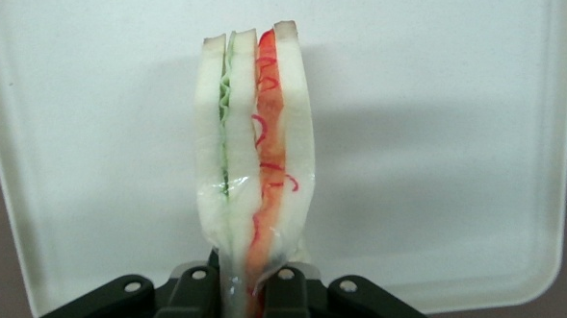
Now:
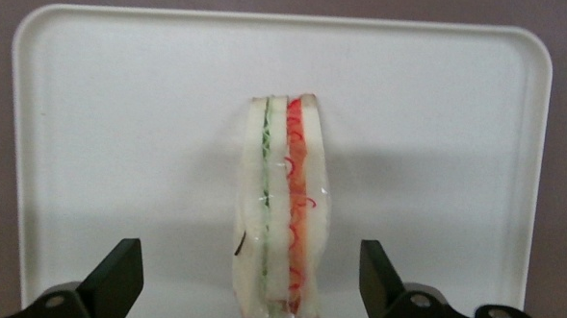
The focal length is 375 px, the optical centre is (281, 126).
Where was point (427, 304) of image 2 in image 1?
on the gripper
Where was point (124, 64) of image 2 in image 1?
[91, 15]
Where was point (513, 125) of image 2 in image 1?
[539, 32]
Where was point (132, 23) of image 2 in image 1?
out of view
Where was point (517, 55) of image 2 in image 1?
out of view
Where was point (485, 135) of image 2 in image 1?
[508, 48]
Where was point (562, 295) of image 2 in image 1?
out of view
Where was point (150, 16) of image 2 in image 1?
out of view
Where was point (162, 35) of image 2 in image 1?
out of view
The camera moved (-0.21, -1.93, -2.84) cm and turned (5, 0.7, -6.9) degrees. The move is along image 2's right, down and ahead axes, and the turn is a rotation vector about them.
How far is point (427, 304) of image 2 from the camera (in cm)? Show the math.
Same point in image 1: it moves with the camera, so can't triangulate
Depth: about 10.1 cm
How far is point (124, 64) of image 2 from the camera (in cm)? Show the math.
Same point in image 1: (91, 15)
Lens distortion: small
Without the rotation = (91, 15) rotated by (-5, -0.7, 6.9) degrees = (102, 27)
Parallax in y = 27 - 64 = -37 px
Pixels from centre = 27 - 126 = -99 px
Depth = (focal length * move down - pixels from centre * move ahead) / parallax = (375 * (-1.93) - (-99) * (-2.84)) / (-37) = (-723.75 - 281.16) / (-37) = -1004.91 / (-37) = 27.2 cm
